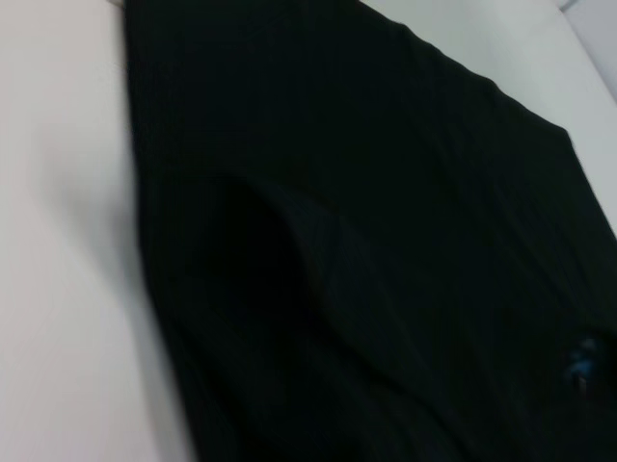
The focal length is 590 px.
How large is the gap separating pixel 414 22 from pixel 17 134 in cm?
40.9

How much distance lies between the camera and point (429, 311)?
0.31 metres

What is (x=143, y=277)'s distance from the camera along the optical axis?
0.684 ft

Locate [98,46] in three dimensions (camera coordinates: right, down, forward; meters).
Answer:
(-0.087, -0.081, 0.254)

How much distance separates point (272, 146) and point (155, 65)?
0.220ft

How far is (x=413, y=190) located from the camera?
367 mm

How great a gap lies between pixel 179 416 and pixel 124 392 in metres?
0.02

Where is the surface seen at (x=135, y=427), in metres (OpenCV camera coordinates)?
(-0.050, 0.059, 0.179)

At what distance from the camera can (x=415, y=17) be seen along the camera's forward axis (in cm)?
53.5

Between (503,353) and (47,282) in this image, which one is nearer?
(47,282)

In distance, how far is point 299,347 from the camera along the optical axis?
235 millimetres

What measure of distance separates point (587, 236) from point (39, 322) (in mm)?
480

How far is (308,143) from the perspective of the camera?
31.9cm

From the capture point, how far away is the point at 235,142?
279 mm

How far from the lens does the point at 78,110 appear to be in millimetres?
229

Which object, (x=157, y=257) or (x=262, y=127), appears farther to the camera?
(x=262, y=127)

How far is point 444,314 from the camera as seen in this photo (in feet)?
1.05

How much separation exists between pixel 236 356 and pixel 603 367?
303 millimetres

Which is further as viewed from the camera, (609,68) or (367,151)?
(609,68)

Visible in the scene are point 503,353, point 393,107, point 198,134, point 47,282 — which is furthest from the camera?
point 393,107

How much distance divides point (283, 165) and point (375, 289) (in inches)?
3.03

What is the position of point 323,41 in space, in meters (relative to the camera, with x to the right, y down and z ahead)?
(0.014, -0.128, 0.392)

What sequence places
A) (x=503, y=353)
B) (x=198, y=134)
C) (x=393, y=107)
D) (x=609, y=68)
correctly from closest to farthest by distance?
(x=198, y=134)
(x=503, y=353)
(x=393, y=107)
(x=609, y=68)
